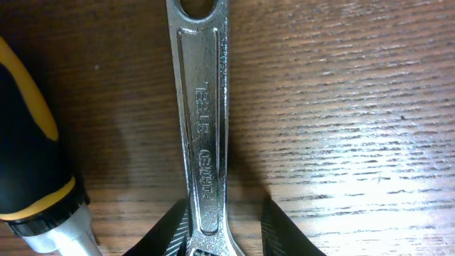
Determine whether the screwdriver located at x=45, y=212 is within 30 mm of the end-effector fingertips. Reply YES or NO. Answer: NO
